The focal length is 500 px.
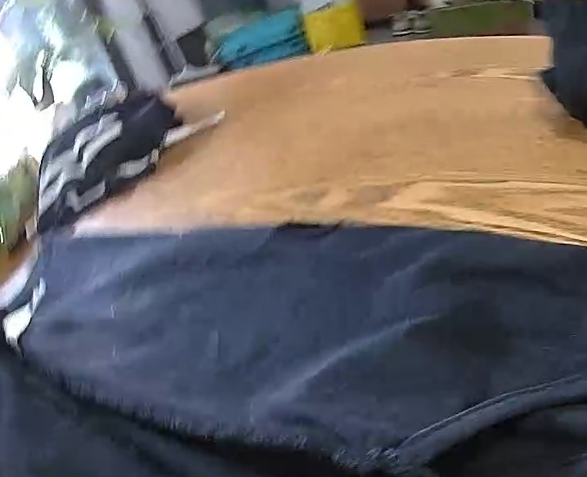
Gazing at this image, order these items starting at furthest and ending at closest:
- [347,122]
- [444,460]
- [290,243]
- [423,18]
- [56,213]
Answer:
[423,18]
[56,213]
[347,122]
[290,243]
[444,460]

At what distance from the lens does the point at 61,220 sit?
518mm

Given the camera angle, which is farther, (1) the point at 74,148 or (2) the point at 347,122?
(1) the point at 74,148

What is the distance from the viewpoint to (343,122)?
1.431 feet

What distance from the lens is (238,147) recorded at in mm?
477

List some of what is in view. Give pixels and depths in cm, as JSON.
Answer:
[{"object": "dark garment", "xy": [344, 340], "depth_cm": 19.2}]

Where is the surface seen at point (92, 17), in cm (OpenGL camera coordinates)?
(-117.3, 128.4, -248.1)

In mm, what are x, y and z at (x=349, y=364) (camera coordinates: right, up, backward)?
(20, -45, -174)

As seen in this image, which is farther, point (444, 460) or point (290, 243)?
point (290, 243)

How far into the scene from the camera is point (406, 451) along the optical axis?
135 millimetres

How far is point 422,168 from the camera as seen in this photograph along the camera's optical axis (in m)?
0.323

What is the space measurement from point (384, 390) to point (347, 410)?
14mm

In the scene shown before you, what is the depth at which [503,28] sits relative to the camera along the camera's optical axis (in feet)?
6.130

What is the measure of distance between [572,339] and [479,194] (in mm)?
138

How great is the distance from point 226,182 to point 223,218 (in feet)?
0.207

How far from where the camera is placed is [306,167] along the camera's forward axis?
1.254ft

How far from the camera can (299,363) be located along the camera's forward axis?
0.192m

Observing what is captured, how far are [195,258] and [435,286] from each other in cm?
15.3
